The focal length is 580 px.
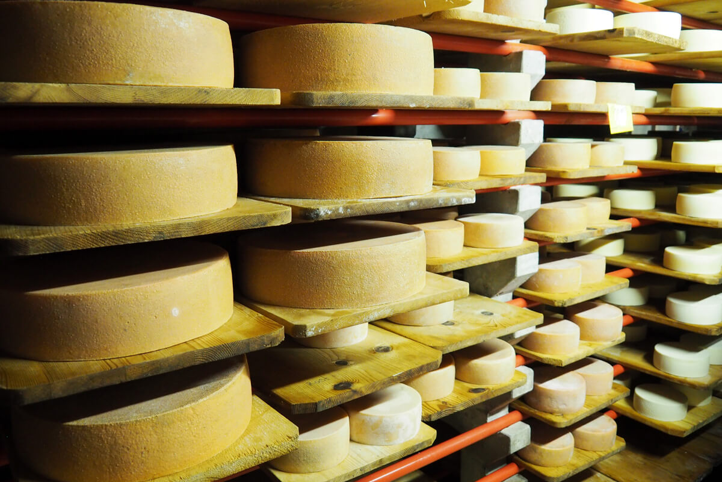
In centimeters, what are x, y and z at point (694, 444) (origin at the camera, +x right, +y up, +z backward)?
(196, -119, -340)

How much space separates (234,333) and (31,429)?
50 centimetres

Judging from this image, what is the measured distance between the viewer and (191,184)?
1336 mm

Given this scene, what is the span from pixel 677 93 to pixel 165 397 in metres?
2.91

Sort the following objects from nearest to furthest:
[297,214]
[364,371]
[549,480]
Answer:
[297,214]
[364,371]
[549,480]

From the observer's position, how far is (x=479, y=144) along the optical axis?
106 inches

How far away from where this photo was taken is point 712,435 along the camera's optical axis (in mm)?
3484

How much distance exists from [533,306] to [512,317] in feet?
3.03

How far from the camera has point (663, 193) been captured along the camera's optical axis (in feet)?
10.9

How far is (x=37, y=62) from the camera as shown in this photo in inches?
45.6

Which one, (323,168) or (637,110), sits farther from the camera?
(637,110)

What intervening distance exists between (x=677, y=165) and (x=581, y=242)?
627mm

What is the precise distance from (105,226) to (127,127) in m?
0.50

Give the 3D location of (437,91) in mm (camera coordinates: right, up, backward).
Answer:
(275, 534, -2078)

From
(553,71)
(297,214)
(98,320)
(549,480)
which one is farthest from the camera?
(553,71)

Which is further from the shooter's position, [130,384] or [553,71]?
[553,71]

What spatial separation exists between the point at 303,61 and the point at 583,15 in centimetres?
162

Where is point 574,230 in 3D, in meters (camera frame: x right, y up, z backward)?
(1.00, 0.05, -2.71)

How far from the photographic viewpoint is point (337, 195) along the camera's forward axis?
5.22 ft

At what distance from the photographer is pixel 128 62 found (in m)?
1.21

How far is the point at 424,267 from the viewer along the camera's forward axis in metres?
1.79

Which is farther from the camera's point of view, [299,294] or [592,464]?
[592,464]

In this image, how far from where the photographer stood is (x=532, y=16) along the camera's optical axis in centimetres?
225
